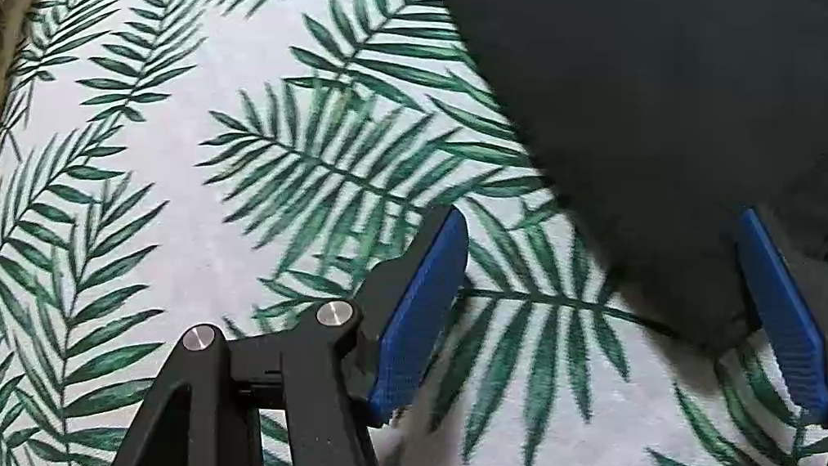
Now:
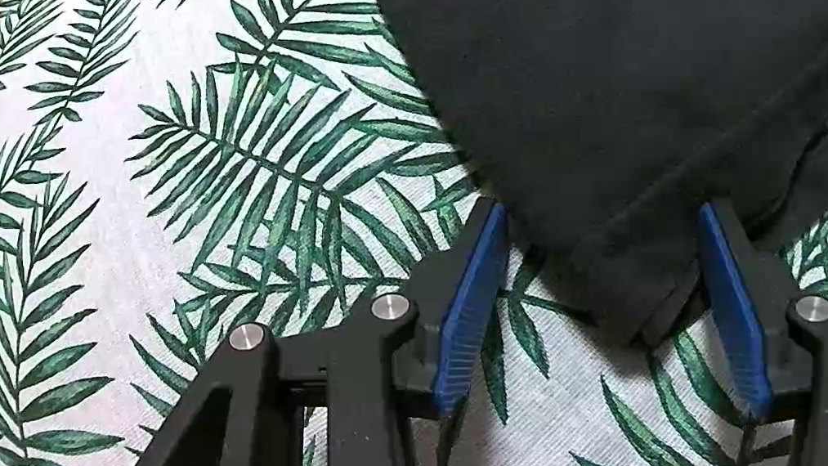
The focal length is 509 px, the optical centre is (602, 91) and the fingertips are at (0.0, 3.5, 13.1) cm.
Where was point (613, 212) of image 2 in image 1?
[688, 235]
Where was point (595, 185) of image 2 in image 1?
[672, 210]
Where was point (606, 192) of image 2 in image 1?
[682, 217]
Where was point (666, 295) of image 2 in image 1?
[733, 308]
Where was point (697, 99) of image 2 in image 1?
[762, 136]
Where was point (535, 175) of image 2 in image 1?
[618, 199]
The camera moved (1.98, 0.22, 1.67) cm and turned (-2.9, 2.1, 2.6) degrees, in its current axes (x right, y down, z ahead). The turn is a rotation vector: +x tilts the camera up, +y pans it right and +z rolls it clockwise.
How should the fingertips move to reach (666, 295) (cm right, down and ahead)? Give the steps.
Match in image 1: (733, 308)
Lens distortion: too large to triangulate
Estimated depth ≈ 11.3 cm
Right of the camera ≈ 1.5 cm
Down from the camera ≈ 4.8 cm
From the fingertips = (right, down, depth) - fingertips = (1.5, 4.8, 11.3) - (0.0, 3.5, 13.1) = (1.5, 1.3, -1.8) cm
Would the fingertips close on that exact spot? yes
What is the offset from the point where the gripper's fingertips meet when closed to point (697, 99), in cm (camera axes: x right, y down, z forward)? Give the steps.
Match in image 1: (762, 136)
Lens distortion: too large to triangulate
Estimated depth ≈ 13.4 cm
Right of the camera = (x - centre x) × depth / focal length = (697 - 602) × 13.4 / 509 = 2.5 cm
Down from the camera = (y - centre y) × depth / focal length = (99 - 91) × 13.4 / 509 = 0.2 cm
From the fingertips = (right, down, depth) - fingertips = (2.5, 0.2, 13.4) - (0.0, 3.5, 13.1) = (2.5, -3.3, 0.3) cm
Would the fingertips close on that exact spot? no
